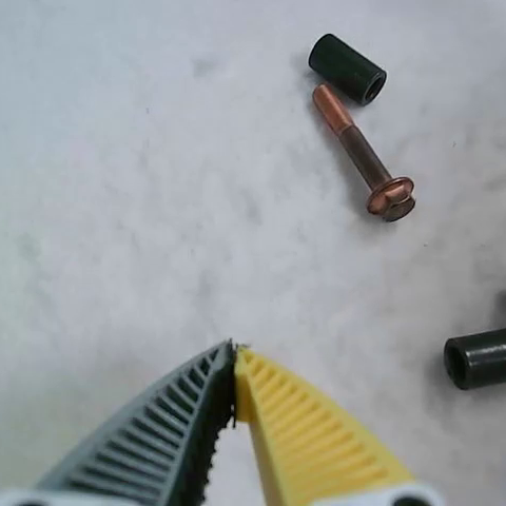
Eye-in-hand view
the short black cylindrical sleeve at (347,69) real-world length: 0.041 metres
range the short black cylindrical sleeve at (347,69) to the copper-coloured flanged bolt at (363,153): 0.050 metres
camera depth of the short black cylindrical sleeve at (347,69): 0.236 metres
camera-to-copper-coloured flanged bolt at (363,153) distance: 0.216 metres
